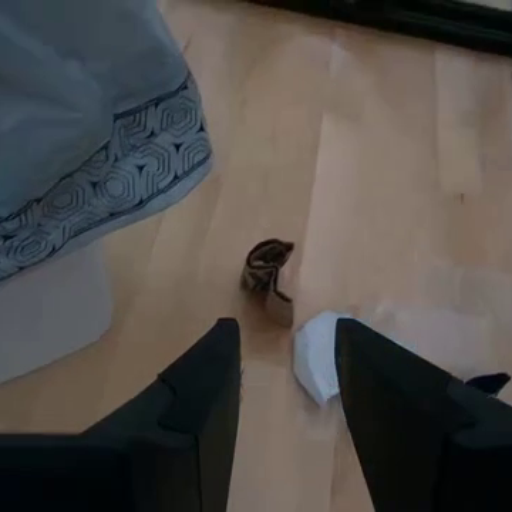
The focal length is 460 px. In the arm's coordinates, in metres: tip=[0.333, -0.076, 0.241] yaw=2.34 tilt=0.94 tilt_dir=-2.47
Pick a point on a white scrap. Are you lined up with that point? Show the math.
White scrap: at (317, 354)
Where the gripper would land if it went straight down: (217, 487)
Error right in the picture ≈ 0.071 m
Error up in the picture ≈ 0.091 m
Picture right, in the arm's axes = (cos(yaw), sin(yaw)) = (cos(2.34), sin(2.34)) = (-0.696, 0.718)
Picture up, in the arm's axes = (-sin(yaw), cos(yaw)) = (-0.718, -0.696)
Move = error right × picture right + error up × picture up = 0.071 × (-0.696, 0.718) + 0.091 × (-0.718, -0.696) = (-0.115, -0.012) m
New position = tip + move = (0.333, -0.076) + (-0.115, -0.012) = (0.218, -0.088) m
Length of the move = √((-0.115)² + (-0.012)²) = 0.116 m
Lined up (within 0.02 m)? 0.116 ≥ 0.02, so no
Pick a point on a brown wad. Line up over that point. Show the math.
Brown wad: at (269, 268)
Where the gripper would land if it went straight down: (217, 487)
Error right in the picture ≈ 0.027 m
Error up in the picture ≈ 0.138 m
Picture right, in the arm's axes = (cos(yaw), sin(yaw)) = (cos(2.34), sin(2.34)) = (-0.696, 0.718)
Picture up, in the arm's axes = (-sin(yaw), cos(yaw)) = (-0.718, -0.696)
Move = error right × picture right + error up × picture up = 0.027 × (-0.696, 0.718) + 0.138 × (-0.718, -0.696) = (-0.118, -0.077) m
New position = tip + move = (0.333, -0.076) + (-0.118, -0.077) = (0.215, -0.153) m
Length of the move = √((-0.118)² + (-0.077)²) = 0.141 m
Lined up before moving (within 0.02 m)? 0.141 ≥ 0.02, so no
